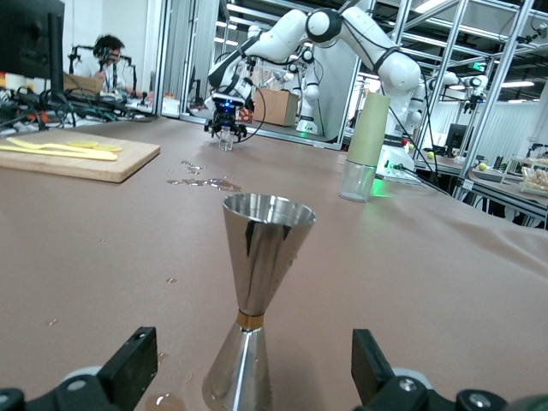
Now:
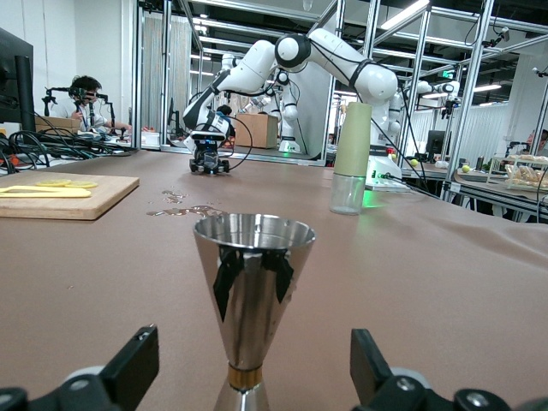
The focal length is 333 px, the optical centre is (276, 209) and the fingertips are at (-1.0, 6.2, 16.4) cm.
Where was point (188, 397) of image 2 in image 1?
[200, 338]
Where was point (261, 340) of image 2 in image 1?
[265, 293]
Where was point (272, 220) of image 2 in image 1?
[283, 202]
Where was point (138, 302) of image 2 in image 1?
[160, 259]
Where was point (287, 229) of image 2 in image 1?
[294, 211]
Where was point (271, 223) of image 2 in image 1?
[282, 205]
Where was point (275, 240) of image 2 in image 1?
[284, 218]
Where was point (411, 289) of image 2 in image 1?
[403, 276]
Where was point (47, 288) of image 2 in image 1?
[82, 240]
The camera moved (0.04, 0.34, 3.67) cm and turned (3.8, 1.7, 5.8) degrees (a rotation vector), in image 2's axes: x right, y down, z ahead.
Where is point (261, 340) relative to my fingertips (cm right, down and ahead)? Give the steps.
Match in image 1: (265, 293)
Lens distortion: small
Without the rotation = (265, 293) rotated by (-3.8, -1.7, -5.8) degrees = (265, 318)
Parallax in y = 318 − 340 = -22 px
Pixels from centre = 318 − 209 = 109 px
Depth = (focal length × move down − pixels from centre × move ahead) ÷ parallax = (333 × 0.34 − 109 × 3.67) ÷ (-22) = (113.22 − 400.03) ÷ (-22) = -286.81 ÷ (-22) = 13.0 cm
Right of the camera = (x − centre x) × depth ÷ focal length = (261 − 276) × 13.0 ÷ 333 = -0.6 cm
Down from the camera = (y − centre y) × depth ÷ focal length = (340 − 209) × 13.0 ÷ 333 = 5.1 cm
Offset = (right, down, depth) − fingertips = (-0.6, 5.1, 13.0) − (-1.0, 6.2, 16.4) = (0.4, -1.1, -3.4) cm
Would the fingertips close on that exact spot? maybe
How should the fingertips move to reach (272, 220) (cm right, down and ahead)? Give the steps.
Match in image 1: (283, 202)
Lens distortion: small
Without the rotation = (283, 202) rotated by (-3.8, -1.7, -5.8) degrees = (274, 224)
Parallax in y = 224 − 220 = 4 px, too small to triangulate
Estimated depth ≈ 15.0 cm
Right of the camera = (x − centre x) × depth ÷ focal length = (272 − 276) × 15.0 ÷ 333 = -0.2 cm
Down from the camera = (y − centre y) × depth ÷ focal length = (220 − 209) × 15.0 ÷ 333 = 0.5 cm
Offset = (right, down, depth) − fingertips = (-0.2, 0.5, 15.0) − (-1.0, 6.2, 16.4) = (0.8, -5.7, -1.4) cm
Would the fingertips close on that exact spot? no
